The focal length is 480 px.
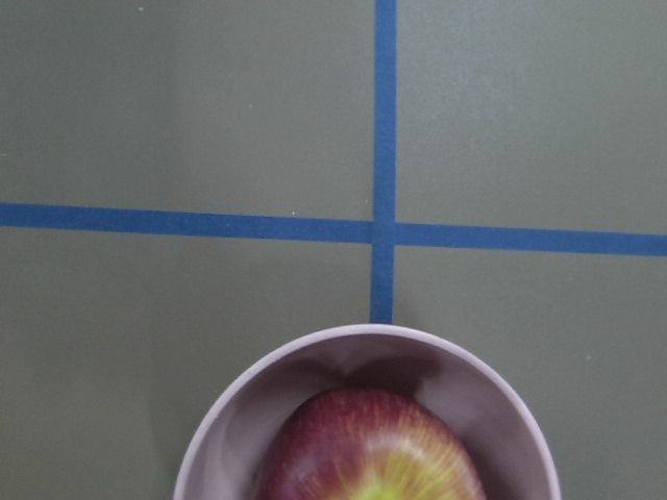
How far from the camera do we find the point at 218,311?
20.5 cm

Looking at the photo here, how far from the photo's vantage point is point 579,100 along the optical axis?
0.730 ft

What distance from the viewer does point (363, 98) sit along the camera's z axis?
0.710 ft

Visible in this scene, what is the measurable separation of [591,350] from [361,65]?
6.41 inches

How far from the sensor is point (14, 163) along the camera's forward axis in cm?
20.5

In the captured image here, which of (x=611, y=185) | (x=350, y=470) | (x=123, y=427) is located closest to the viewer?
(x=350, y=470)

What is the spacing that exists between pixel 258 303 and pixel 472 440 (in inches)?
3.91

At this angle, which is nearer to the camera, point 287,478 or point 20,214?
point 287,478

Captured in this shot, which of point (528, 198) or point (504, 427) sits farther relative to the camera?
point (528, 198)

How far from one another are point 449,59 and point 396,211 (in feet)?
0.246

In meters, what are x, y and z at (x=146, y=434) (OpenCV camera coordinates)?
(-0.077, 0.075, 0.199)

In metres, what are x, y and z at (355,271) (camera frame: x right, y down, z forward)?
(0.010, 0.008, 0.210)

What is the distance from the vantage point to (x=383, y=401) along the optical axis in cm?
16.0

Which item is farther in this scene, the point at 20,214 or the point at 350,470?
the point at 20,214

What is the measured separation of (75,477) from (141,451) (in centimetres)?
2.8

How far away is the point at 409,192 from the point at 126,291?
128 millimetres

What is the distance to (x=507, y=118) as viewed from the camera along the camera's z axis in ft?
0.720

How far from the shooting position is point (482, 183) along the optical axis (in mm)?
216

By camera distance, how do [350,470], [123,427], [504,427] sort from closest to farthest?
[350,470]
[504,427]
[123,427]

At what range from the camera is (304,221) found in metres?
0.210

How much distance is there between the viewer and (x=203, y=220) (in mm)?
208

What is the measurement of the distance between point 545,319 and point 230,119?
16.4cm

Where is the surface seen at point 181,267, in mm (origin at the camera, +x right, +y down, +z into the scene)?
(-64, 6, 205)
